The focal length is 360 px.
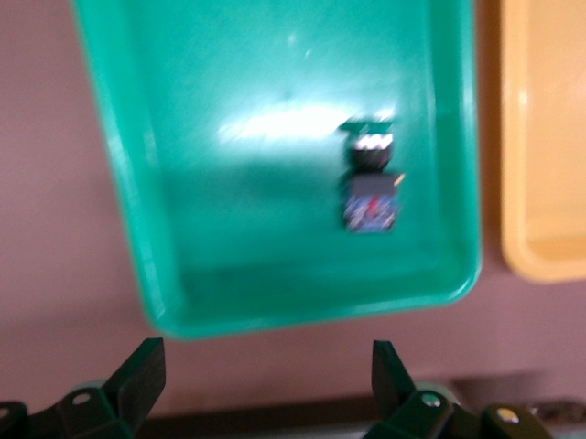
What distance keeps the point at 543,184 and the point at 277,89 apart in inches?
8.61

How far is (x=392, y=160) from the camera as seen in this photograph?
26.9cm

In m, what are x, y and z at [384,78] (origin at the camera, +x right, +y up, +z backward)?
(0.065, 0.104, -0.257)

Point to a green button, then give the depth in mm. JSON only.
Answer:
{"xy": [368, 187], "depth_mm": 244}

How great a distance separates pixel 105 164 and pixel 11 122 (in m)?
0.07

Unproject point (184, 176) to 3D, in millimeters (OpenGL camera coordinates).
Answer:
(-84, 34, -268)

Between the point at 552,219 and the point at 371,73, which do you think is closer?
the point at 371,73

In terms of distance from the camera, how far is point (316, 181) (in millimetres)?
271

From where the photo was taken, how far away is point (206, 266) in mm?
281

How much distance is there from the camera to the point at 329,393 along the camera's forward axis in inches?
11.98

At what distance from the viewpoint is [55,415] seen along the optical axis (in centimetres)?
9.9

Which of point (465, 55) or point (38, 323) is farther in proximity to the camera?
point (38, 323)

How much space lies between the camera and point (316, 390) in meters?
0.30

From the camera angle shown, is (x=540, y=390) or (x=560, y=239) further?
(x=540, y=390)

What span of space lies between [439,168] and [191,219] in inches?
7.60

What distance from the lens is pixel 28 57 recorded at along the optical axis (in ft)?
0.81

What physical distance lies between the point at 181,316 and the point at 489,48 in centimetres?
30.0

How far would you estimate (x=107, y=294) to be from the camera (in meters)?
0.28
